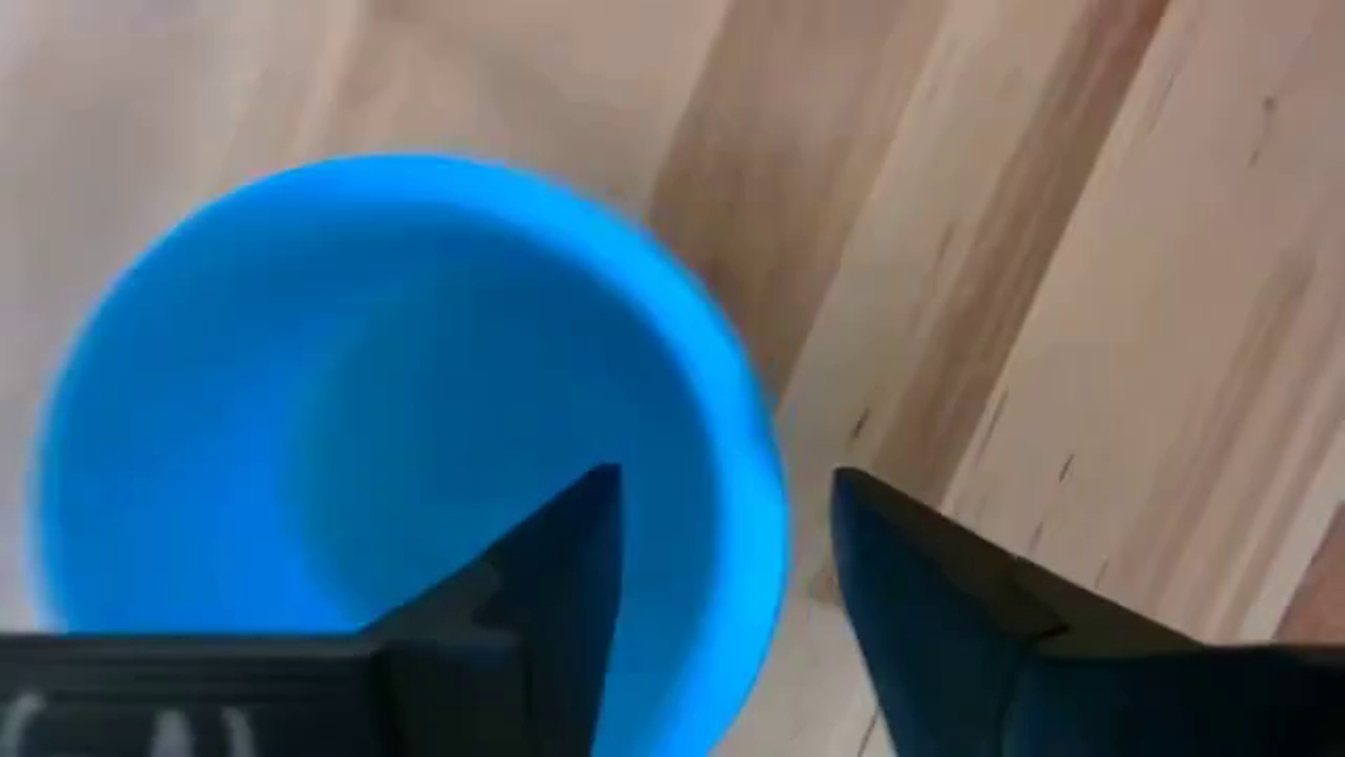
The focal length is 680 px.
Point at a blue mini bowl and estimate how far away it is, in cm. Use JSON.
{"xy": [379, 421], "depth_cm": 15.4}
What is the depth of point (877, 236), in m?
0.151
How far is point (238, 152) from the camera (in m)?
0.147
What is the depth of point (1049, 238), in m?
0.152
